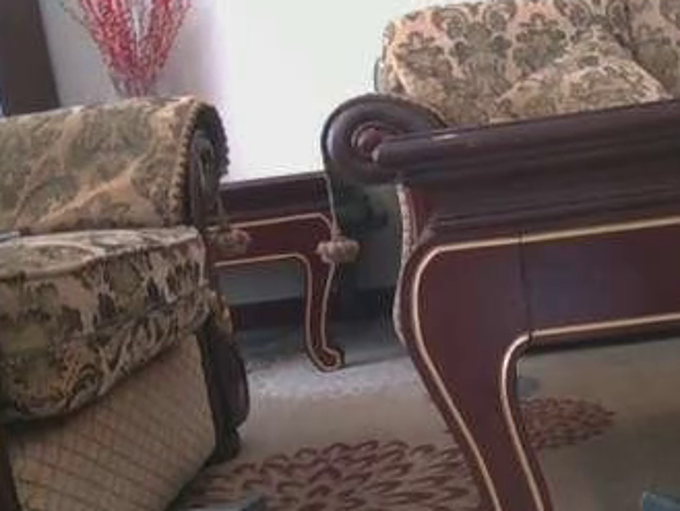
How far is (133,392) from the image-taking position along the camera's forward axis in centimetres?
112.4

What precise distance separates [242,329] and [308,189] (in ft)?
3.171

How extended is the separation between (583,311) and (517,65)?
180.2cm

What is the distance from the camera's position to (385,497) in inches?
48.33

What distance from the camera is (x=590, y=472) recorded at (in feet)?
3.904

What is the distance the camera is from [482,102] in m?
2.085

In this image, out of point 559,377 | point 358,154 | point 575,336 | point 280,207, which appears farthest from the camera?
point 280,207

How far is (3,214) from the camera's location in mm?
1436

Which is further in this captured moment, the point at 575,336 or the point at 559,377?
the point at 559,377

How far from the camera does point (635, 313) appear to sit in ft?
2.483

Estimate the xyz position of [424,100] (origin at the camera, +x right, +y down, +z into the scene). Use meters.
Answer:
(0.212, -0.378, 2.034)

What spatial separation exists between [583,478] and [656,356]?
2.299 feet

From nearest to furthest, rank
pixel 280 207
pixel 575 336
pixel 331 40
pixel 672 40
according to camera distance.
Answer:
pixel 575 336 → pixel 280 207 → pixel 672 40 → pixel 331 40

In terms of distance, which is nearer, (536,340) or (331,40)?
(536,340)

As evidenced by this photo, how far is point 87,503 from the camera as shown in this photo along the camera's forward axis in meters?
0.961

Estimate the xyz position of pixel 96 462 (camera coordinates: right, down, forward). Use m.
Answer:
(-0.293, 0.251, 0.997)

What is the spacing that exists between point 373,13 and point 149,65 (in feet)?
2.476

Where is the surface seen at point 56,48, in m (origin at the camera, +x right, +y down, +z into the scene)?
(-0.966, -0.705, 2.972)

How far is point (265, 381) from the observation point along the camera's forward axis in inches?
82.92

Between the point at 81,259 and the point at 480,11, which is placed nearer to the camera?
the point at 81,259

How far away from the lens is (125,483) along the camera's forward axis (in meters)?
1.066

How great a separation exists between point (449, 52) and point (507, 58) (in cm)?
17.4

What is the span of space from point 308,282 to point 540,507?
1.317m
